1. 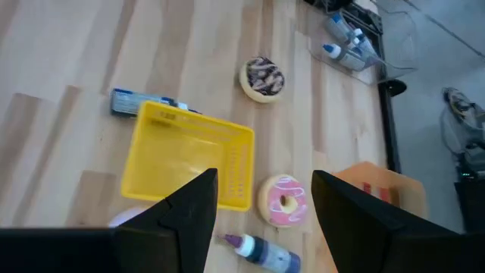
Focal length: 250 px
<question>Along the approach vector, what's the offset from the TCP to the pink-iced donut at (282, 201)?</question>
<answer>The approach-axis offset between the TCP and the pink-iced donut at (282, 201) is 0.23 m.</answer>
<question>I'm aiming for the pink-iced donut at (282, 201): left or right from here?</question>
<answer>For alignment with the pink-iced donut at (282, 201), the direction of travel is right.</answer>
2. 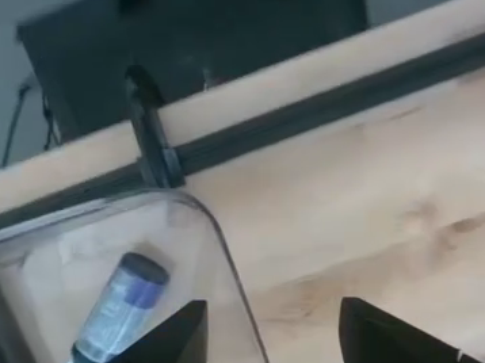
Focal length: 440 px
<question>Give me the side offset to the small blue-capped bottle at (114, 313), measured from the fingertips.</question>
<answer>The sideways correction needed to align the end effector with the small blue-capped bottle at (114, 313) is 0.09 m left.</answer>
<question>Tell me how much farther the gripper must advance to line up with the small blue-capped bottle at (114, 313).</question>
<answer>The axial distance from the jaws to the small blue-capped bottle at (114, 313) is 0.15 m.</answer>
